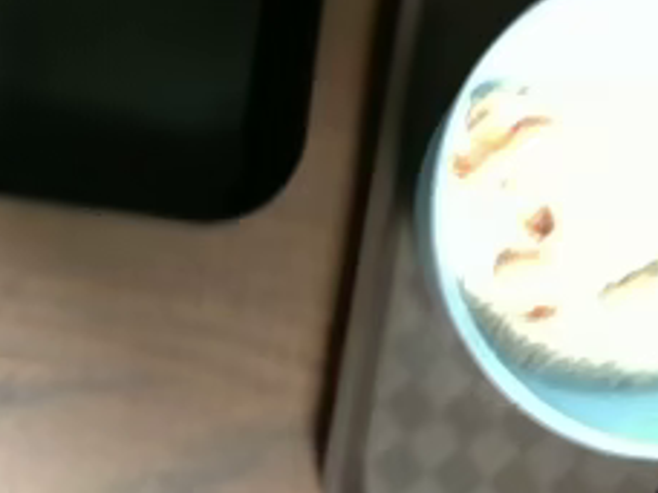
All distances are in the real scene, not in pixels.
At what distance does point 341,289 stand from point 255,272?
2.6cm

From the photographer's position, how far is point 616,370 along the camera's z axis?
27.7 centimetres

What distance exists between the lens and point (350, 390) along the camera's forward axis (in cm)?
26.9

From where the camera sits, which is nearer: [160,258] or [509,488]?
[160,258]

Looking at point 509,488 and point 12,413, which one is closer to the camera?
point 12,413

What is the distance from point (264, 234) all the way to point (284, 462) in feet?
0.216

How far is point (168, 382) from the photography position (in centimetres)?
26.4

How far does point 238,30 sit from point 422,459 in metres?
0.134

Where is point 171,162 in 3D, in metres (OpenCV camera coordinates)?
(-0.045, -0.023, 0.260)

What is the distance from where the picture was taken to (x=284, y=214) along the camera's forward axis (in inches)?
10.71

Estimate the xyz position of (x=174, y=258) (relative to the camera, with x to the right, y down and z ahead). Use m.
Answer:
(-0.044, 0.003, 0.264)

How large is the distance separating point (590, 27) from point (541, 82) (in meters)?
0.019

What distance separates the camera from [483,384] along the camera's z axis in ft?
0.933

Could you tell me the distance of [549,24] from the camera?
25.9 centimetres

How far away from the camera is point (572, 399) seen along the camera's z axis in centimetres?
26.8

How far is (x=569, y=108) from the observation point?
10.92 inches

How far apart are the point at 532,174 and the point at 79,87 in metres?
0.128

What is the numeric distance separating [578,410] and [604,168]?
6.8 centimetres

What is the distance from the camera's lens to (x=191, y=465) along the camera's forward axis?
266mm

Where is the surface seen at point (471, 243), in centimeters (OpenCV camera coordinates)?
(3.8, -0.1, 27.1)
